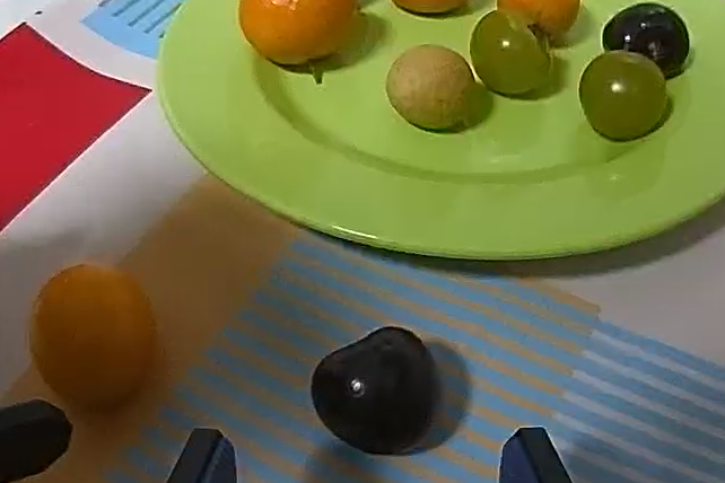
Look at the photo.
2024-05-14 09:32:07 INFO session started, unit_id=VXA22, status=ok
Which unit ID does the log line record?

VXA22

How wide does the dark plum located at (375, 388) measure (centimetres)?

2.7 centimeters or so.

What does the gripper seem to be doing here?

It seems to be reaching for a dark, round fruit lying on the table.

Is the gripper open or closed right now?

Open

What depth does the camera see the dark plum located at (375, 388) at (centimetres)?

The camera is 14.1 centimeters from the dark plum located at (375, 388).

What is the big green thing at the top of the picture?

A plate

